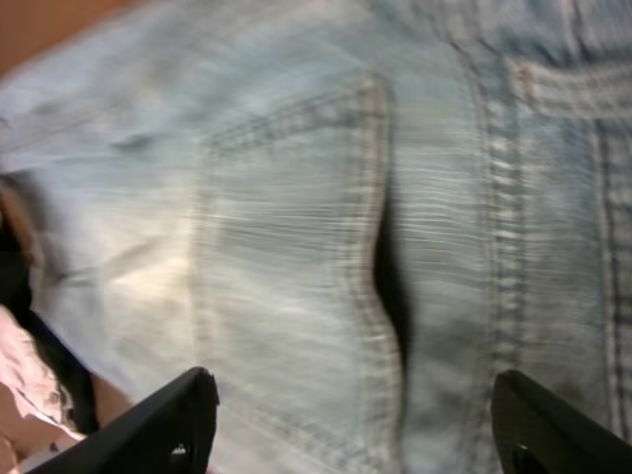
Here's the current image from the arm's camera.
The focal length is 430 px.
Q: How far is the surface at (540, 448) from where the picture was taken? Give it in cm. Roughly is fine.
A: 7 cm
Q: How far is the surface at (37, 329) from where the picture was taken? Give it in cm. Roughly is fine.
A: 54 cm
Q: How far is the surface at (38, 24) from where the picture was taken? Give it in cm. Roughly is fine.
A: 31 cm
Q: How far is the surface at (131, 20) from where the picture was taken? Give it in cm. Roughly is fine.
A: 23 cm
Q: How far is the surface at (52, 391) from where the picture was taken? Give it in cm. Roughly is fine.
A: 60 cm
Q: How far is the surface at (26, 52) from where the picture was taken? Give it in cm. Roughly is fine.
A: 34 cm
